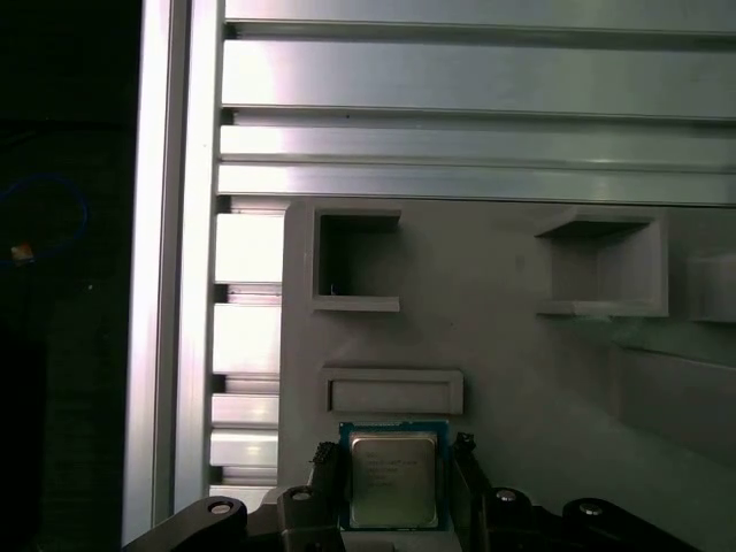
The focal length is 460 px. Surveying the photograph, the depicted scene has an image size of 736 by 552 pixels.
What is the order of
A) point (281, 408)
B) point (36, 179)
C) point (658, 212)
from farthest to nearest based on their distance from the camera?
point (36, 179) > point (281, 408) > point (658, 212)

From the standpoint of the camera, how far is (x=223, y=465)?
0.20 meters

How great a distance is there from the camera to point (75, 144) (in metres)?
1.07

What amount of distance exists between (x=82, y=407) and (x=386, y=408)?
3.648 ft

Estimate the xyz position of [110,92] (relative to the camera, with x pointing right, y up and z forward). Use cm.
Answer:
(-60.4, 44.9, 106.7)

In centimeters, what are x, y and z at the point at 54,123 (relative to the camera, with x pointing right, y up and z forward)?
(-73.3, 37.4, 106.0)

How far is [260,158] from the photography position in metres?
0.21

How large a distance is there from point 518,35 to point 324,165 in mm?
108

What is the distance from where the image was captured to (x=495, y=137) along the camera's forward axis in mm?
207

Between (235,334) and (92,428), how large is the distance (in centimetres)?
106.3

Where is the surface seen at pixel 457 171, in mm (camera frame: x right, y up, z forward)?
(41, 50, 205)

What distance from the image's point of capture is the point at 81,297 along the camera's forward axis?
1.05 meters

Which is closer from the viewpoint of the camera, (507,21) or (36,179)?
(507,21)

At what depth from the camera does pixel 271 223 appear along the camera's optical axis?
8.02 inches

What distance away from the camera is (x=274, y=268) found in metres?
0.20

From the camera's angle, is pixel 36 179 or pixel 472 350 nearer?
pixel 472 350

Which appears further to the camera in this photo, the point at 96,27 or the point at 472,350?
the point at 96,27

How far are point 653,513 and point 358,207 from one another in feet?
0.59

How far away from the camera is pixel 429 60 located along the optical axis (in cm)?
20.7

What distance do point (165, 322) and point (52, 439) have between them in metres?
1.10

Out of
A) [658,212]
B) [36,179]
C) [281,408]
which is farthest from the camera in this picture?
[36,179]

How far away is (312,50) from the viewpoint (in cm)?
20.7

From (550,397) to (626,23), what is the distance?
17.4cm
